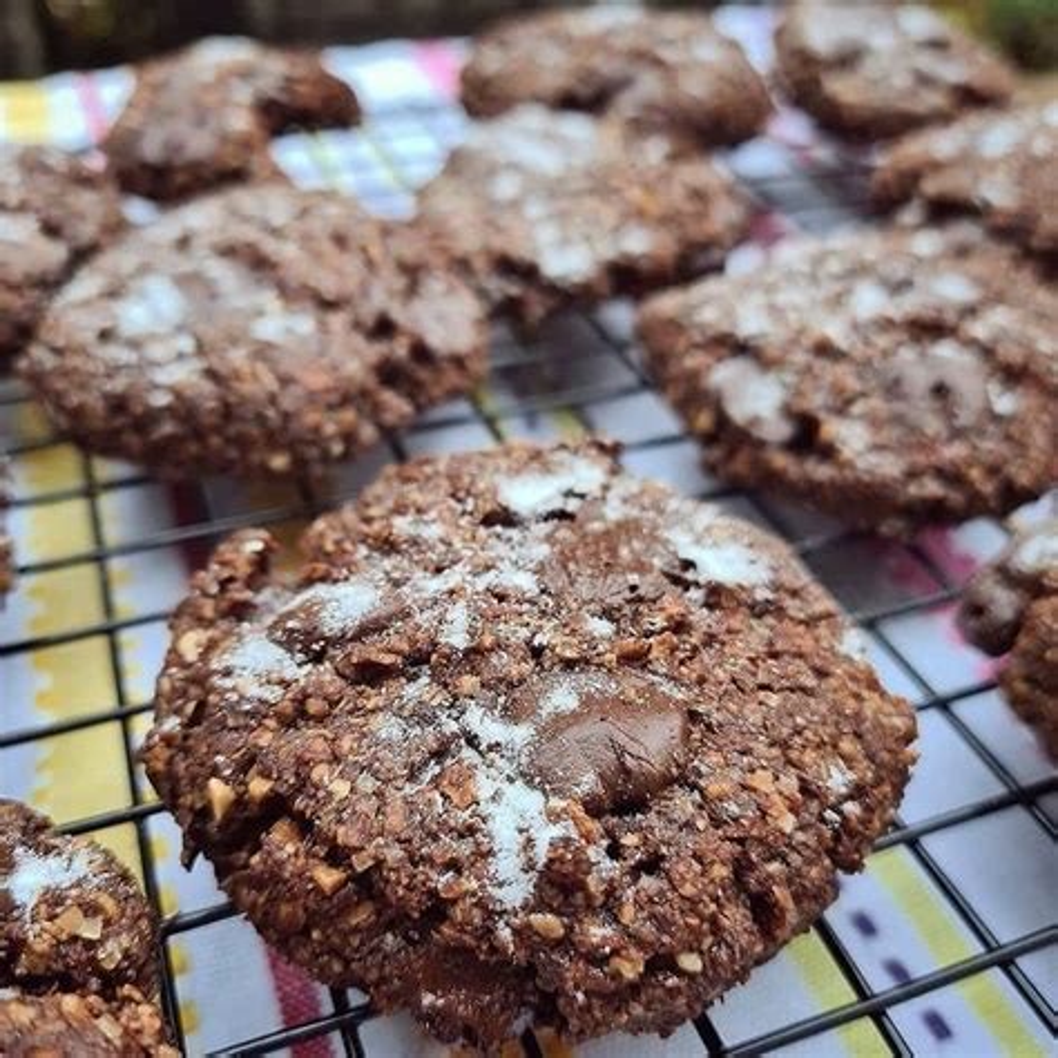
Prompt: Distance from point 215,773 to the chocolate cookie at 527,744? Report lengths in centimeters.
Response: Measured in 3D, the distance from the chocolate cookie at 527,744 to point 215,773 is 3.0 cm.

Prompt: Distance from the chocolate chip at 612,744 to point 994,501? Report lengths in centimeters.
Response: Measured in 3D, the distance from point 994,501 to the chocolate chip at 612,744 is 7.1 cm.

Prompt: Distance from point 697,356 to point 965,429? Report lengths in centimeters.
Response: Measured in 3D, the distance from point 965,429 to point 697,356 is 3.5 cm.

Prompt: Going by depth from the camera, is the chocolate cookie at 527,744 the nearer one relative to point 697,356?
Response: yes

